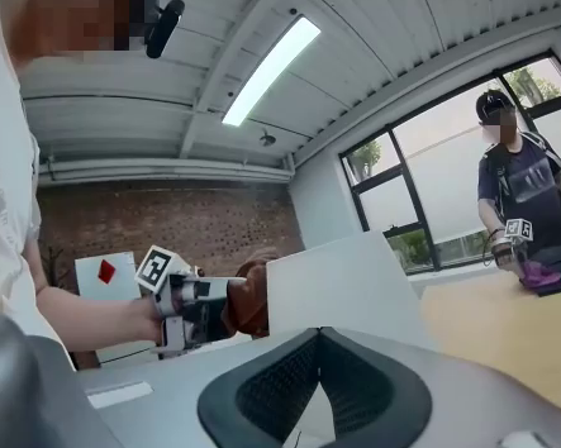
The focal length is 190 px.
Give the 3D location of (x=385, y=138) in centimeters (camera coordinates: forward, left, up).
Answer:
(242.3, -149.5, 129.0)

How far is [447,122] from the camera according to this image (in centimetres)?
173.2

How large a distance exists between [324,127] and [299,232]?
1.875 m

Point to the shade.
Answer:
[336, 284]

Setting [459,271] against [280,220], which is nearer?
[459,271]

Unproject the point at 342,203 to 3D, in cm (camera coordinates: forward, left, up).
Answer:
(283.5, -94.5, 33.1)

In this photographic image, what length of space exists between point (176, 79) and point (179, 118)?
0.550 m

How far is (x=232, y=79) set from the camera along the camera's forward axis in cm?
169.0

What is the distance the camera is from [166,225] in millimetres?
2347

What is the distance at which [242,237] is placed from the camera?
9.522 ft

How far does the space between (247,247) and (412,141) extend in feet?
9.277

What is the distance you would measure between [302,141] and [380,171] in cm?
137.1

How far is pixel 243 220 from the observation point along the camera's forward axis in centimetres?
299.9

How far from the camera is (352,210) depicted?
2788mm

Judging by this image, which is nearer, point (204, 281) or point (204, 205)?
point (204, 281)

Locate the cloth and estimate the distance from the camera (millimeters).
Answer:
(245, 300), 255 millimeters

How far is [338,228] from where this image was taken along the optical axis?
115.17 inches

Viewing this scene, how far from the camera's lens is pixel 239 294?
256mm

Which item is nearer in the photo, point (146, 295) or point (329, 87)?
point (146, 295)
